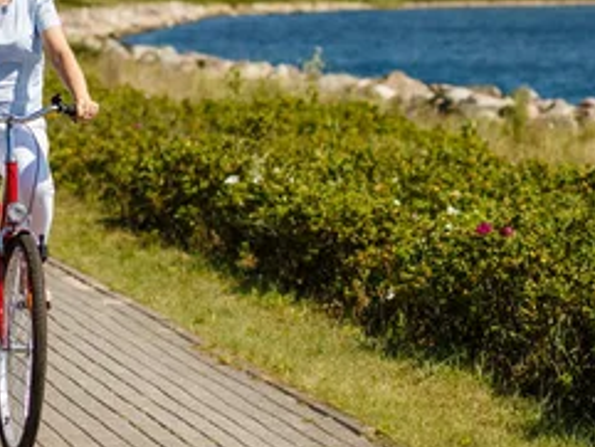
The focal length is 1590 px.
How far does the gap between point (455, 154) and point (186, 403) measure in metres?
5.20

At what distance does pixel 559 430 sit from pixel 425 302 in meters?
1.67

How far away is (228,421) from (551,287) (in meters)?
1.69

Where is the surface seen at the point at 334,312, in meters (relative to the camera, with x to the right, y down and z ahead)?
(0.22, 0.53, 9.61)

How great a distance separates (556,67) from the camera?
59522 mm

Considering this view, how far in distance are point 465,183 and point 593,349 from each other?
10.5 ft

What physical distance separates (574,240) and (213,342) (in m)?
2.03

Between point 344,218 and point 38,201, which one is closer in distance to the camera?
point 38,201

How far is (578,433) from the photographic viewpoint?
7.11m

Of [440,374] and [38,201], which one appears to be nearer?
[38,201]

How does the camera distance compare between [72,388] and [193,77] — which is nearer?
[72,388]

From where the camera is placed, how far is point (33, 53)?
21.3 ft

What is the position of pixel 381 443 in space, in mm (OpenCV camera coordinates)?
(364, 952, 7004)

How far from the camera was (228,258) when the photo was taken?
11.2 meters

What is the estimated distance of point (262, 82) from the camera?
2280cm

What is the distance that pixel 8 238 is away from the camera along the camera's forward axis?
632 centimetres

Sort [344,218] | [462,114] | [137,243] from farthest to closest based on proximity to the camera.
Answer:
[462,114]
[137,243]
[344,218]

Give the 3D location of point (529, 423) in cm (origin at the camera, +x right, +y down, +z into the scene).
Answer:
(105, 90, 732)

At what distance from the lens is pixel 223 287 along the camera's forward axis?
34.1 ft

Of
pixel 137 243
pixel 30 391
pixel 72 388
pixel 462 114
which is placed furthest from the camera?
pixel 462 114

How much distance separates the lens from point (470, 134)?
14.2 meters

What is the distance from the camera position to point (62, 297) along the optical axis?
998 centimetres

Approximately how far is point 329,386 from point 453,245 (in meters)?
1.22
